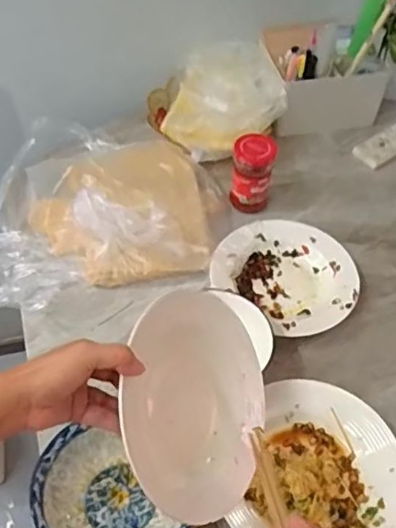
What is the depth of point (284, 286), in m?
0.833
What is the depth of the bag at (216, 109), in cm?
98.4
